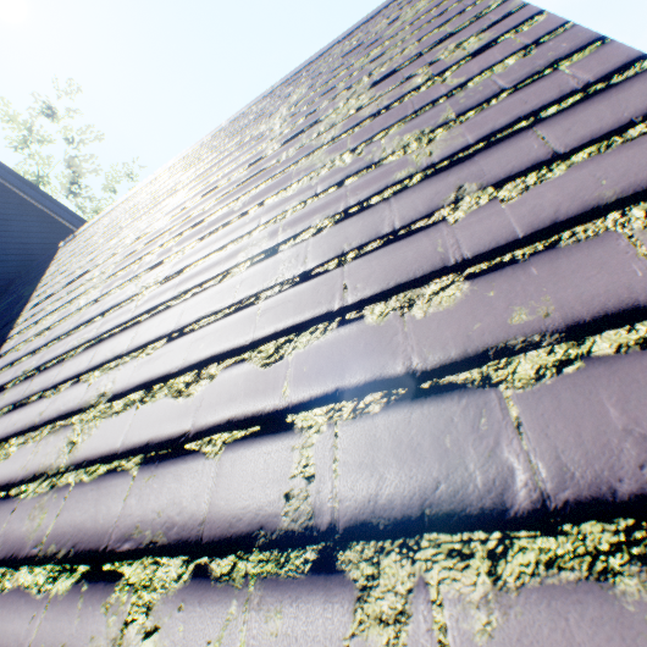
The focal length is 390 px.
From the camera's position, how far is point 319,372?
4.08 ft

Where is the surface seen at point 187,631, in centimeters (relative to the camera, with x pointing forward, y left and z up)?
(93, 32, -72)

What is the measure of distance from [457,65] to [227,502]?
2547 mm

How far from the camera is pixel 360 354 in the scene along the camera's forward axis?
1198 millimetres

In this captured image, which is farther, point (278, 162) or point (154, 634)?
point (278, 162)

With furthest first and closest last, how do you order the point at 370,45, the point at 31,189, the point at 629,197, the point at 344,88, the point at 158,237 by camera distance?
the point at 31,189, the point at 370,45, the point at 158,237, the point at 344,88, the point at 629,197

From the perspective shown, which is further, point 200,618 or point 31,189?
point 31,189

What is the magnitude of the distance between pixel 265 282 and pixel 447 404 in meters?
1.12

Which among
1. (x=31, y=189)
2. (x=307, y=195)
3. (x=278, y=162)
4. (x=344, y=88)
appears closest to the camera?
(x=307, y=195)

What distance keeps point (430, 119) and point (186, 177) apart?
382cm

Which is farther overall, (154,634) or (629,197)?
(629,197)

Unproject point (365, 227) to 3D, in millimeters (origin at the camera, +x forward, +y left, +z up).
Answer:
(1658, -174, 410)

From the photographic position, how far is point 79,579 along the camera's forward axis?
4.02 feet

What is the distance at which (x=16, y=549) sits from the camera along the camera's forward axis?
59.9 inches

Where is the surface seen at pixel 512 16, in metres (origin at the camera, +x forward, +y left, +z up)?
(2.29, -1.10, 1.80)

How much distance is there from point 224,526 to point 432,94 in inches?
91.6

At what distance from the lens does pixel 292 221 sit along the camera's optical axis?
2118mm

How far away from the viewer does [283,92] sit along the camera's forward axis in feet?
16.3

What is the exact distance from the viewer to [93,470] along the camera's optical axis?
5.21 feet

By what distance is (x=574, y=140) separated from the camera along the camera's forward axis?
4.27 ft

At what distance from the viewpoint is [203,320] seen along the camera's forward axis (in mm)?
1933

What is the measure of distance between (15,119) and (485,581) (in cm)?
2735

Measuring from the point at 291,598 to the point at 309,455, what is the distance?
0.31 metres
